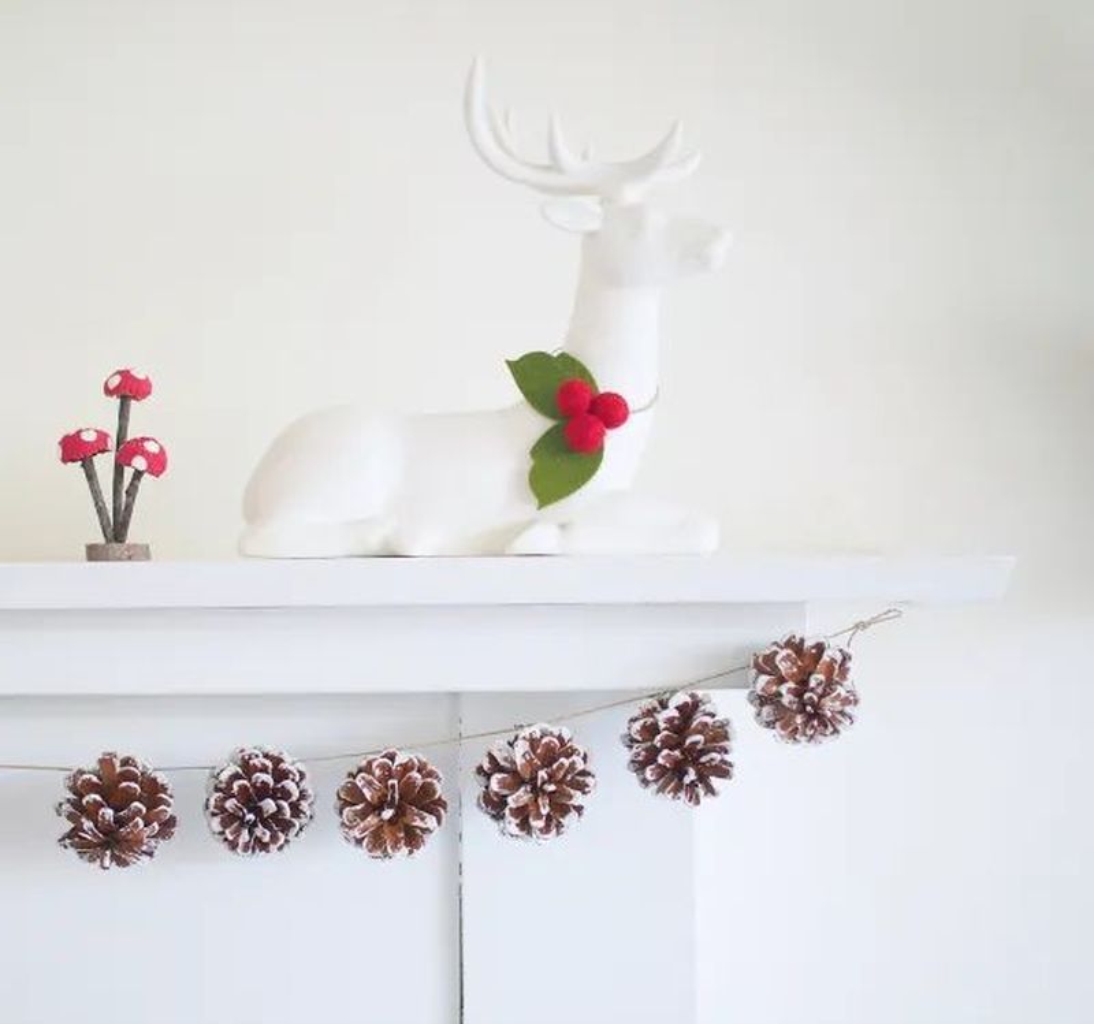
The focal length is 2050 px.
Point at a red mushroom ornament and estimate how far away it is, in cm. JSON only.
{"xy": [126, 398], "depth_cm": 118.5}
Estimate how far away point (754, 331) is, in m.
1.374
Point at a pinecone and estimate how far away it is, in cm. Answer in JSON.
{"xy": [116, 812], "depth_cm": 104.1}
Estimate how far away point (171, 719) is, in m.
1.084
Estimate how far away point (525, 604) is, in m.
1.044
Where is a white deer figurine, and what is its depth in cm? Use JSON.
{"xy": [491, 447], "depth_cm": 109.4}
